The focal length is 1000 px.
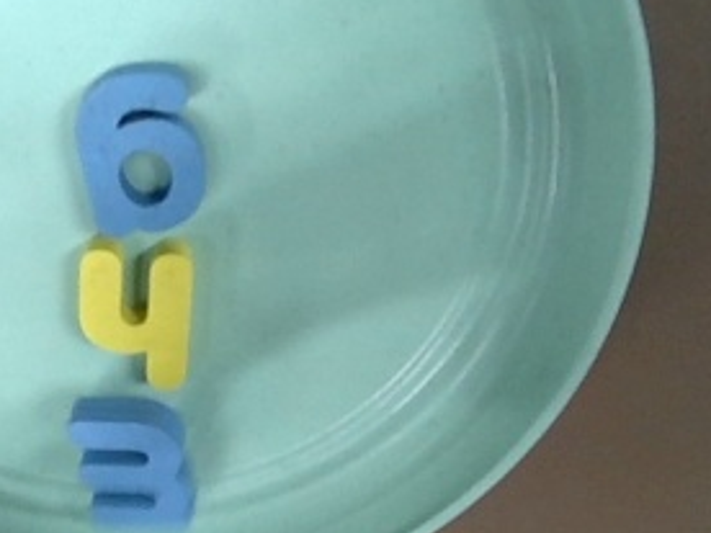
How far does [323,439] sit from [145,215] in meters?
0.071

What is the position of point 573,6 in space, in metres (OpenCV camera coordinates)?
(0.037, -0.045, 0.182)

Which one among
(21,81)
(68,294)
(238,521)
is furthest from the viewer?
(238,521)

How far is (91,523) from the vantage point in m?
0.230

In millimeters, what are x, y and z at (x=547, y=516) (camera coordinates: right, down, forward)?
(48, 63, 262)

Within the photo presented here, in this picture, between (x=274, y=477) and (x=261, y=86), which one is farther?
(x=274, y=477)

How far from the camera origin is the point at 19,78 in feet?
0.616

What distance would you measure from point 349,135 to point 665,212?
73mm

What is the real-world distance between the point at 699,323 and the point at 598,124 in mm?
71

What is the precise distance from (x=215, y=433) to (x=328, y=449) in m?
0.026

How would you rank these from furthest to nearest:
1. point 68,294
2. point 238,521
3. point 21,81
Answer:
point 238,521 → point 68,294 → point 21,81

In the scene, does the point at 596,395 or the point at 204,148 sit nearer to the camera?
the point at 204,148

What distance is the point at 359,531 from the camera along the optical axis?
0.229 meters

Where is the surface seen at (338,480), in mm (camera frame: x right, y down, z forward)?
(-4, 49, 232)

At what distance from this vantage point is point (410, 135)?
20.5 cm

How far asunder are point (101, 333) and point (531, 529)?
0.125m

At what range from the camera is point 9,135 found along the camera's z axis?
0.631ft

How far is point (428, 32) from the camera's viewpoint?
0.195 m

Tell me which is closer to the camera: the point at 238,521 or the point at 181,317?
the point at 181,317

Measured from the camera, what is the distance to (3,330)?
0.212 meters

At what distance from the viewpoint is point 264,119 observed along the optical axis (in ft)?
0.653

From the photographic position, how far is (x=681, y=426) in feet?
0.834

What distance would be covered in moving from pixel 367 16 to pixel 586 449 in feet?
0.402
